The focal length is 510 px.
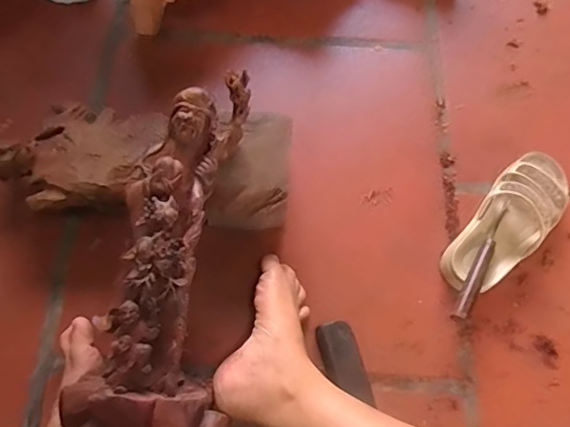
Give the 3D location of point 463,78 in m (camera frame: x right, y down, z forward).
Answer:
(0.276, -0.209, 0.793)

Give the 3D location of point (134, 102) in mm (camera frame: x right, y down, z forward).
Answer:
(-218, -162, 719)

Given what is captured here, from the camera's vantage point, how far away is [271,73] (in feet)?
2.535

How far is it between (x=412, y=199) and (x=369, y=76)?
21.8cm

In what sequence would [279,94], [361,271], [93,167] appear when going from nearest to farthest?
[93,167] < [361,271] < [279,94]

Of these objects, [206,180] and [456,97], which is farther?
[456,97]

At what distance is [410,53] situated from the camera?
0.814 meters

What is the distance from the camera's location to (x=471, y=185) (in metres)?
0.727

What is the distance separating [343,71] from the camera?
797mm

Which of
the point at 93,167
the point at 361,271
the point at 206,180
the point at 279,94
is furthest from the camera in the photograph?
the point at 279,94

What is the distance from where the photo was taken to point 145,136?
0.634 metres

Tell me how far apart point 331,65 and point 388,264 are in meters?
0.331

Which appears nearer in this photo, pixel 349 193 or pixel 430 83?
pixel 349 193

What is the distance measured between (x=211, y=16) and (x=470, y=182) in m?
0.472

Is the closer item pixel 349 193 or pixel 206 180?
pixel 206 180

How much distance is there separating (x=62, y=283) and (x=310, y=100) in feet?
1.428

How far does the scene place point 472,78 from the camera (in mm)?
792

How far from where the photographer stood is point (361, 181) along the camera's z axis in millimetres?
719

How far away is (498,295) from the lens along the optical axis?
664 millimetres

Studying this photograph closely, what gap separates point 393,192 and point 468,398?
27.7cm

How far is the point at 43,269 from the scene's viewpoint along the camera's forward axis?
0.650m

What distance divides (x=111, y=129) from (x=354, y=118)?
1.150 ft

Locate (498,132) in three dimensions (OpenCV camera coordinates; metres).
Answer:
(0.315, -0.120, 0.762)
